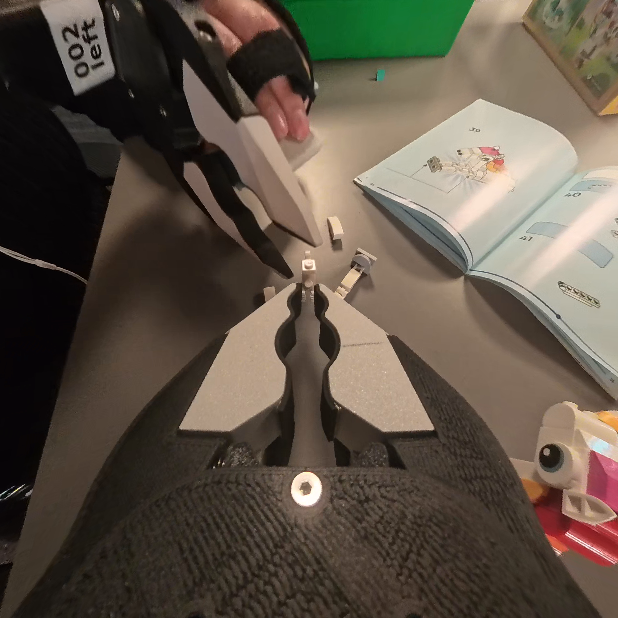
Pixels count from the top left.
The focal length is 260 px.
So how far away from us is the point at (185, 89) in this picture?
128 millimetres
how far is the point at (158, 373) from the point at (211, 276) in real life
76 millimetres
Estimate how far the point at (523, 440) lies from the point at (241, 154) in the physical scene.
227 millimetres
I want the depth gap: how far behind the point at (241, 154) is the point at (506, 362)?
55 millimetres
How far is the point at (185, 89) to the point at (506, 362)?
249 millimetres
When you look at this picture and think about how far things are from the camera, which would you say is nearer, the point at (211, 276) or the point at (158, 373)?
the point at (158, 373)
